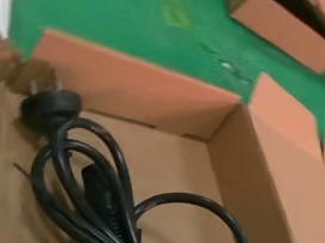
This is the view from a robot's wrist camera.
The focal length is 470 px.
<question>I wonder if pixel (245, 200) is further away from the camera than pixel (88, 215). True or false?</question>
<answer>true</answer>
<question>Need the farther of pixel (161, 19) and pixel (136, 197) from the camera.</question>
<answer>pixel (161, 19)</answer>
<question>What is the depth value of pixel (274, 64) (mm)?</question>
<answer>608 millimeters</answer>
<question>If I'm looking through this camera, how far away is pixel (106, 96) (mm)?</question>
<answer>357 millimeters</answer>
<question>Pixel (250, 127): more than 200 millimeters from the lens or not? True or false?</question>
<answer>true</answer>
